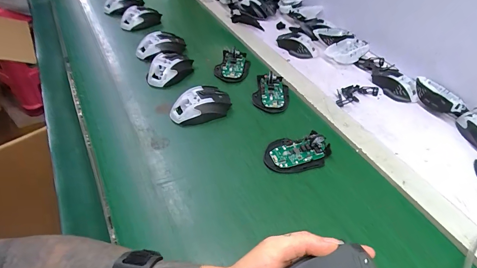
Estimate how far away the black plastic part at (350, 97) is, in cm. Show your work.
Opposite edges: (335, 101), (378, 88)
Physical size ≈ 9.7 cm
Size in pixels = √((378 − 335)² + (101 − 88)²) = 45 px
Focal length ≈ 290 px
Distance from the camera = focal length × physical size / size in pixels = 290 × 9.7 / 45 = 62.5 cm
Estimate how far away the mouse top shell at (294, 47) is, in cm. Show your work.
Opposite edges: (278, 36), (317, 55)
Physical size ≈ 11.1 cm
Size in pixels = √((317 − 278)² + (55 − 36)²) = 43 px
Distance from the camera = focal length × physical size / size in pixels = 290 × 11.1 / 43 = 74.9 cm
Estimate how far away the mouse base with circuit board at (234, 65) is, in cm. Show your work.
Opposite edges: (241, 51), (225, 82)
Physical size ≈ 7.9 cm
Size in pixels = √((241 − 225)² + (82 − 51)²) = 35 px
Distance from the camera = focal length × physical size / size in pixels = 290 × 7.9 / 35 = 65.5 cm
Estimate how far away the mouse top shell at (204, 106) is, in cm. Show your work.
Opposite edges: (169, 115), (229, 97)
Physical size ≈ 11.9 cm
Size in pixels = √((229 − 169)² + (115 − 97)²) = 63 px
Distance from the camera = focal length × physical size / size in pixels = 290 × 11.9 / 63 = 54.8 cm
